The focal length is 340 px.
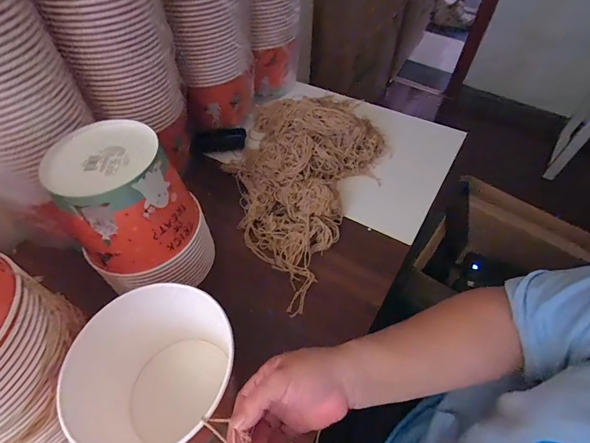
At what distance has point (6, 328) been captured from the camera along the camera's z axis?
0.28 meters

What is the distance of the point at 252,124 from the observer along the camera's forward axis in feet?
2.42

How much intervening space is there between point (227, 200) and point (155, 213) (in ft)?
0.84

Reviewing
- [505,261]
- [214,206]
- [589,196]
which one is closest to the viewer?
[214,206]

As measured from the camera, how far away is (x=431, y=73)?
7.248ft

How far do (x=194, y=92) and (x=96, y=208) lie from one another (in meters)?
0.37

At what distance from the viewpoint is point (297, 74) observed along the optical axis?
2.765 ft

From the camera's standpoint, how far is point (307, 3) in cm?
91.9

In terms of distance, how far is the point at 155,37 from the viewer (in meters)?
0.46

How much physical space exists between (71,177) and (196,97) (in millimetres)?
347

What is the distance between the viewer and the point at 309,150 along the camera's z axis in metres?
0.62

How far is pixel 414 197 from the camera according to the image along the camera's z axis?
709 mm

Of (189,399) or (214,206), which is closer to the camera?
(189,399)

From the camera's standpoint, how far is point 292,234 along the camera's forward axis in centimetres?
54.8

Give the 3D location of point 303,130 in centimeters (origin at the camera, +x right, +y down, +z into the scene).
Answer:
(1.5, -17.0, 64.1)

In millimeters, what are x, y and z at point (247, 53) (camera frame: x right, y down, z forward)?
(-88, -311, 635)

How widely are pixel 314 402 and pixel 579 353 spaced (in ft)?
0.71

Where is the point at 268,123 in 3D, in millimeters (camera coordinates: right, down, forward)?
(-57, -210, 733)

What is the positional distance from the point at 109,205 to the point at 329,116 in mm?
429

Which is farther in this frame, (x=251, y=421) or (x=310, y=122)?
(x=310, y=122)

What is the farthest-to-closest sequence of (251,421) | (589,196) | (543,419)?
(589,196)
(251,421)
(543,419)

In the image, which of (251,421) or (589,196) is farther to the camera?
(589,196)

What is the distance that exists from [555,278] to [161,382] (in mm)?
434
